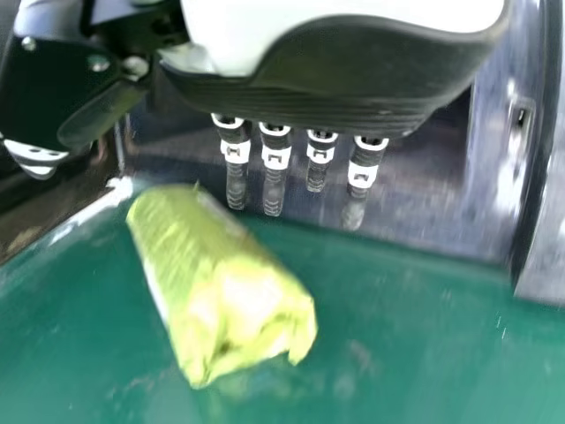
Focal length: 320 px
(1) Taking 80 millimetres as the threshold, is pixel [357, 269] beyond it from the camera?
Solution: yep
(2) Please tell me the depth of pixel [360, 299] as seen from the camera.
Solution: roughly 168 millimetres
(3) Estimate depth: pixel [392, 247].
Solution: roughly 206 millimetres
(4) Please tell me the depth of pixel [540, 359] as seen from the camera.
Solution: roughly 112 millimetres
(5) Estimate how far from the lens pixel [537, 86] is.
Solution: roughly 128 millimetres
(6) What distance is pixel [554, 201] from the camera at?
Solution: roughly 119 millimetres
